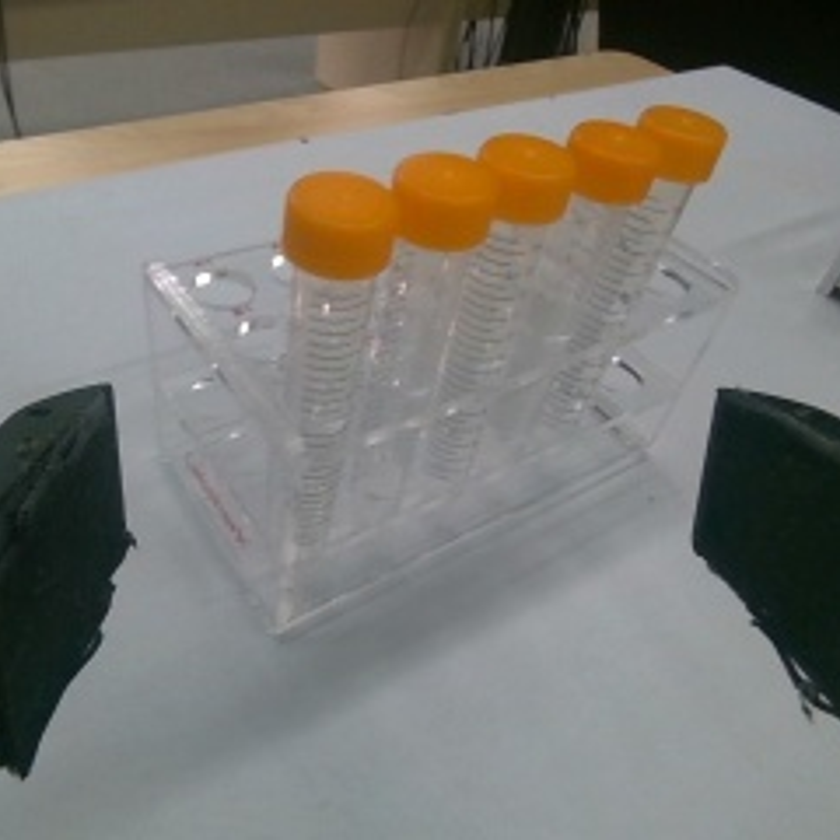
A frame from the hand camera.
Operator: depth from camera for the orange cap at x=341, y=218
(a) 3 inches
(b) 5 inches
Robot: b
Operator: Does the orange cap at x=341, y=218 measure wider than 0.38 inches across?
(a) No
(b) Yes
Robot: b
